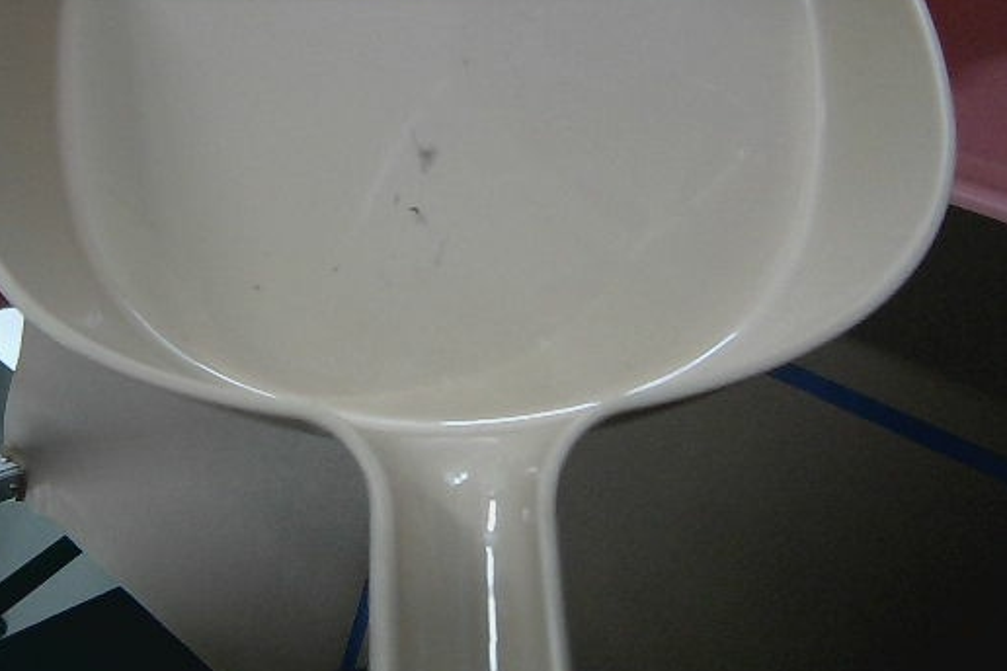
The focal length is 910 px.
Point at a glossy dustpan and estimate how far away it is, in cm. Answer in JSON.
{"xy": [440, 196], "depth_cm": 23.1}
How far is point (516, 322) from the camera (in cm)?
21.8
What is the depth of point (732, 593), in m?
0.437
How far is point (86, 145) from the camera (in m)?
0.235
